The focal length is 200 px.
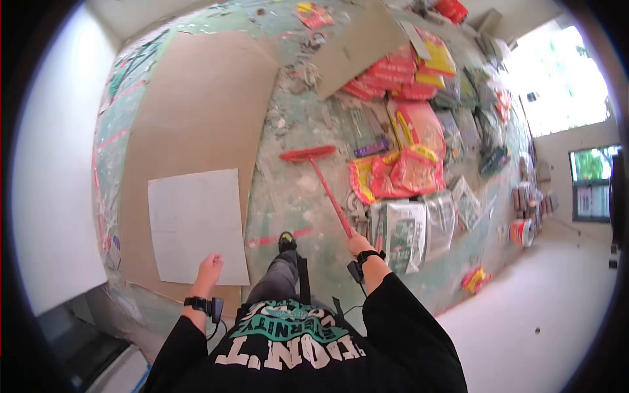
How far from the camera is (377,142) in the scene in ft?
4.609

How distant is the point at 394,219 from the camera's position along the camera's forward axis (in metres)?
1.113

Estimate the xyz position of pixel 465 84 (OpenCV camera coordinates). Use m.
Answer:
(1.536, -1.205, 1.423)

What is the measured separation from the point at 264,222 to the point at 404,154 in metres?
1.065

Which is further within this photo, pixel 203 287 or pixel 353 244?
pixel 353 244

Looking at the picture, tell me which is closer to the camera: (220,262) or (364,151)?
(220,262)

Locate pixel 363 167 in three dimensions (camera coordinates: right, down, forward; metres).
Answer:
(0.306, -0.221, 1.346)

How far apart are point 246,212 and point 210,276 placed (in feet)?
2.780

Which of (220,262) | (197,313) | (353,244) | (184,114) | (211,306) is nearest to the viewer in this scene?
(197,313)

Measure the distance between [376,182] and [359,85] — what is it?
699 mm

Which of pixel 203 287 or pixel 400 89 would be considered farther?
pixel 400 89

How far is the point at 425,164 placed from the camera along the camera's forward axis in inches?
52.46

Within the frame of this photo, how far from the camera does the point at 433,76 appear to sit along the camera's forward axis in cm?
104.8

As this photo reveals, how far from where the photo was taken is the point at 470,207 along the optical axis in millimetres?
1477

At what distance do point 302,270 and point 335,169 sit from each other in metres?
0.897

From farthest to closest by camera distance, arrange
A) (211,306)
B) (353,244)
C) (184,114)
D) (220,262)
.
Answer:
1. (184,114)
2. (353,244)
3. (220,262)
4. (211,306)

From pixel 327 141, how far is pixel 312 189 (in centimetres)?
35.6

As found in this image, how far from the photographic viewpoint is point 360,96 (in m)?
1.388

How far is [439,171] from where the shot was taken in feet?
4.649

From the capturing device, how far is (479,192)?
1679 millimetres

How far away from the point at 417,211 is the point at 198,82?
193.7cm

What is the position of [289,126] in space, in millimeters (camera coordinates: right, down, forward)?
(-208, -518, 1355)

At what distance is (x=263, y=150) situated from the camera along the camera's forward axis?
1327mm
